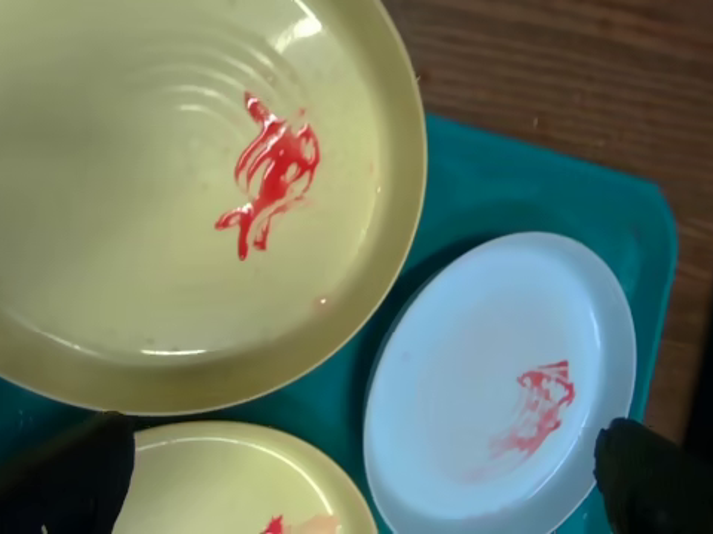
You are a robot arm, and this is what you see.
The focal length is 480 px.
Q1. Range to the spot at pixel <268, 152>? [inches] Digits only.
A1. 7.6

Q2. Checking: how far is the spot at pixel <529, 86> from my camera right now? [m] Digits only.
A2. 0.263

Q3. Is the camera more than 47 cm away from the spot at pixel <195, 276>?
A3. No

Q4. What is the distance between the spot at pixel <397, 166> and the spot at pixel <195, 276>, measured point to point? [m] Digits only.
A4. 0.096

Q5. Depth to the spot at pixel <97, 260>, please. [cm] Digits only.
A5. 17.8

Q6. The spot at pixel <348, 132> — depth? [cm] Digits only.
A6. 20.3

